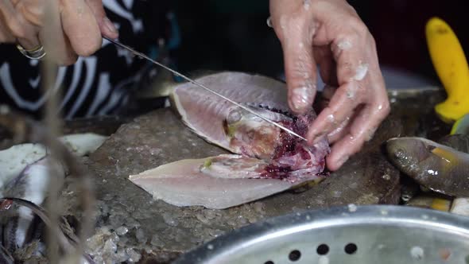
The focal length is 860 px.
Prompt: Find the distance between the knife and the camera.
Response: 659mm

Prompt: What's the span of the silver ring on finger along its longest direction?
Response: 22mm

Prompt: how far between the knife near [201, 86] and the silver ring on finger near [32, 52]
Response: 129mm

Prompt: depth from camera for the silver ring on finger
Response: 635mm

